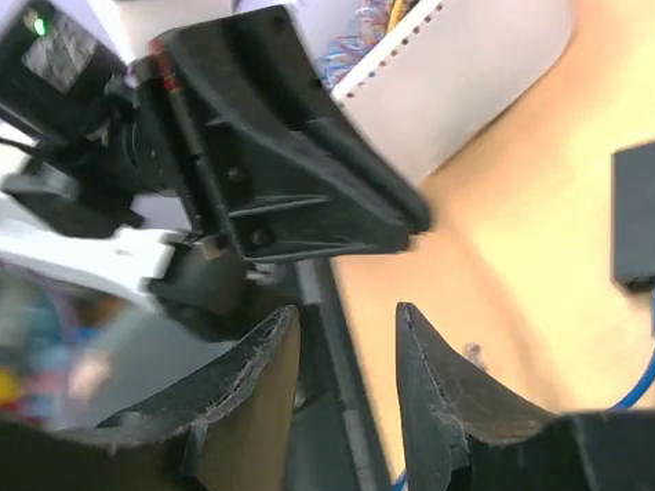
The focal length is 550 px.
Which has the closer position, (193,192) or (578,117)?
(193,192)

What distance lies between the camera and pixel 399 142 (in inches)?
19.15

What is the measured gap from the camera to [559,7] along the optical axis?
1.440ft

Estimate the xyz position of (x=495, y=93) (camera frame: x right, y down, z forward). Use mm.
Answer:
(148, -134, 470)

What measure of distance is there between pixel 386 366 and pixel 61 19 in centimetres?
32.3

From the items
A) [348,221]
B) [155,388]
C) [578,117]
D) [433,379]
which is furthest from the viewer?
[155,388]

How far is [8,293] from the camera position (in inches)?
86.20

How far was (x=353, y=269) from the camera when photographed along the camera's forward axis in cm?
53.9

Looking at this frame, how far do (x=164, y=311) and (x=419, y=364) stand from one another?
42.7 cm

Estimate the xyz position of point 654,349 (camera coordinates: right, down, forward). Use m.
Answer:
(0.185, 0.059, 0.295)

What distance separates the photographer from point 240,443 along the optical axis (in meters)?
0.080

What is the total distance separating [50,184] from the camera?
340mm

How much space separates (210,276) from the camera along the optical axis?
47.7cm

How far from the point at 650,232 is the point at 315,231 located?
207mm

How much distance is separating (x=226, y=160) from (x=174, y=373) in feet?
1.754

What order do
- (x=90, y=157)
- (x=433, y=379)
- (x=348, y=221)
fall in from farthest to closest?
1. (x=90, y=157)
2. (x=348, y=221)
3. (x=433, y=379)

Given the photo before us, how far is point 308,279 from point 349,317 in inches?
3.62

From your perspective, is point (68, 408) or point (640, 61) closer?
point (640, 61)

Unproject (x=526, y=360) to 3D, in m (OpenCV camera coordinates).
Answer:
(0.131, 0.076, 0.352)

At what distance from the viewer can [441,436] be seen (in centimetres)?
6.3

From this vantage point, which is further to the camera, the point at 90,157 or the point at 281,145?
the point at 90,157

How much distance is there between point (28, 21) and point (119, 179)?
95 millimetres

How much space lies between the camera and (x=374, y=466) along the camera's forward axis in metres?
0.405
